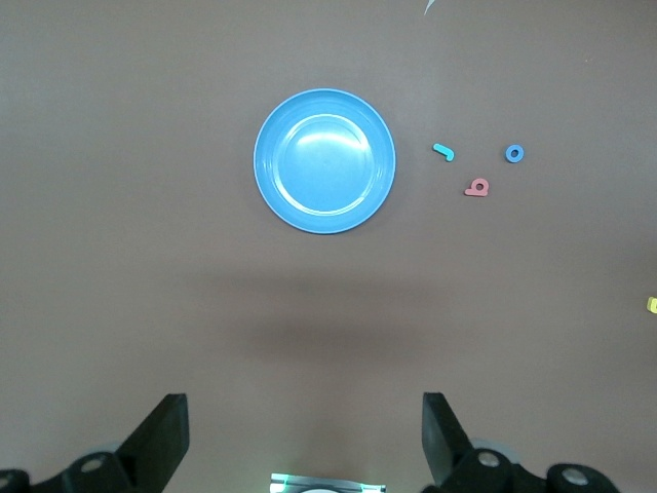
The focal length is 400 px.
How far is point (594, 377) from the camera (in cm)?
62.8
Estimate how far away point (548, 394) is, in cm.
63.3
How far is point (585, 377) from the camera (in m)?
0.628
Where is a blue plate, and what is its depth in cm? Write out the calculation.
Pixel: (324, 148)
Edges: (324, 88), (324, 233)
Span in the image = 233 − 88 = 145 px
True span ≈ 19.9 cm
Depth = focal length × true span ÷ span in the image = 400 × 19.9 ÷ 145 = 54.9 cm
